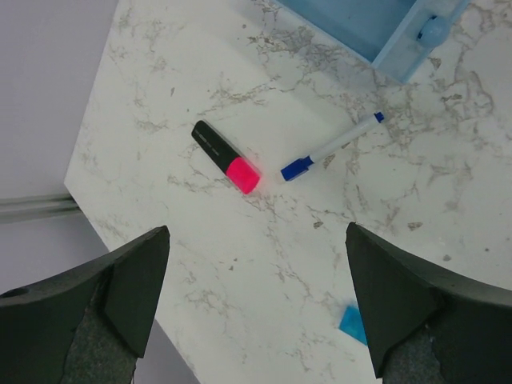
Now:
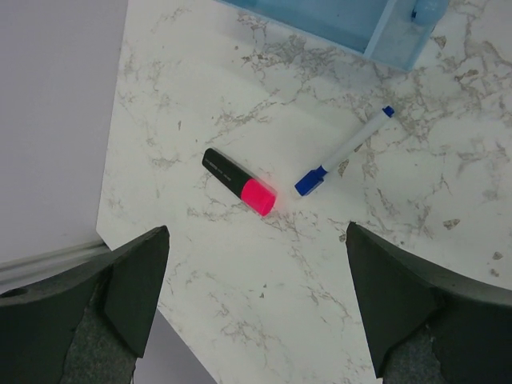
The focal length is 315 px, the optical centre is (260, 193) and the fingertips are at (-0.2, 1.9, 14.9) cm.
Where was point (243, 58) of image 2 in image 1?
[249, 38]
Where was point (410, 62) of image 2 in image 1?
[406, 75]
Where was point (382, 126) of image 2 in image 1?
[370, 129]
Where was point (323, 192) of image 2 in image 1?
[306, 180]
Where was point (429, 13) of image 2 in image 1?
[432, 37]
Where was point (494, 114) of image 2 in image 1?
[468, 137]
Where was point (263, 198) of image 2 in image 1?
[248, 177]
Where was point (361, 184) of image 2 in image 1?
[342, 178]
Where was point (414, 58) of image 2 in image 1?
[411, 73]
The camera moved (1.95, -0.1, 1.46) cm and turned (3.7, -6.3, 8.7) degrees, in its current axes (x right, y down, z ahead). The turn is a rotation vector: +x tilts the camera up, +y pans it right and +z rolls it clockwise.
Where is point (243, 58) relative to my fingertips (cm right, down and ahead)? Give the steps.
Match in image 1: (249, 38)
Lens distortion: small
Without the rotation = (249, 38) rotated by (-3.7, 6.3, -8.7) degrees = (262, 63)
Parallax in x = 262 - 243 = 19 px
Pixels from centre = 262 - 260 = 2 px
Depth = (focal length · move right - pixels from centre · move ahead) / parallax = (315 · 1.95 - 2 · 1.46) / 19 = (614.25 - 2.92) / 19 = 611.33 / 19 = 32.2 cm
Right of the camera = (x - centre x) · depth / focal length = (243 - 260) · 32.2 / 315 = -1.7 cm
Down from the camera = (y - centre y) · depth / focal length = (58 - 193) · 32.2 / 315 = -13.8 cm
Offset = (right, down, depth) - fingertips = (-1.7, -13.8, 32.2) - (-0.2, 1.9, 14.9) = (-1.5, -15.7, 17.3) cm
Would the fingertips close on that exact spot? no
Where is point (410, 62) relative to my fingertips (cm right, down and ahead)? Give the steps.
Match in image 1: (406, 75)
Lens distortion: small
Without the rotation = (406, 75) rotated by (-3.7, 6.3, -8.7) degrees = (427, 68)
Parallax in x = 427 - 410 = 17 px
Pixels from centre = 427 - 260 = 167 px
Depth = (focal length · move right - pixels from centre · move ahead) / parallax = (315 · 1.95 - 167 · 1.46) / 17 = (614.25 - 243.82) / 17 = 370.43 / 17 = 21.8 cm
Right of the camera ≈ 10.5 cm
Down from the camera ≈ -9.2 cm
Offset = (right, down, depth) - fingertips = (10.5, -9.2, 21.8) - (-0.2, 1.9, 14.9) = (10.7, -11.1, 6.9) cm
Would the fingertips close on that exact spot? no
